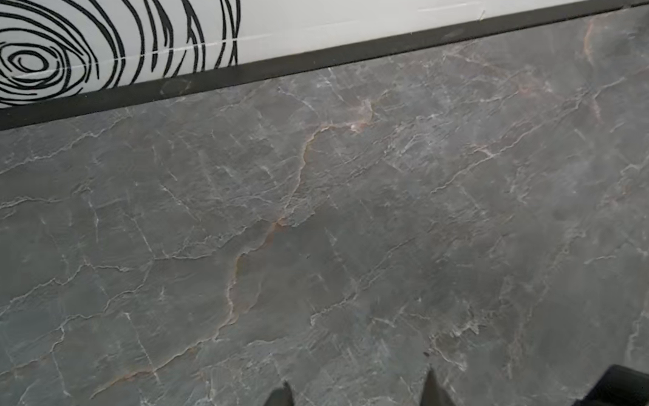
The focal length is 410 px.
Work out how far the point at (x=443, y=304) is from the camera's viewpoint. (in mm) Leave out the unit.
279

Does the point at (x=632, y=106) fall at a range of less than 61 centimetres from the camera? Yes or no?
Yes.

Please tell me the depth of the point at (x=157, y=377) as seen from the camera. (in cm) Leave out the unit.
24.3

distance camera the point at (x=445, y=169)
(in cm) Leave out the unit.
32.2

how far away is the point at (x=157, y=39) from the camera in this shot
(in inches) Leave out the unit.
12.5

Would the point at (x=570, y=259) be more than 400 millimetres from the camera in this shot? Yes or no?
No.

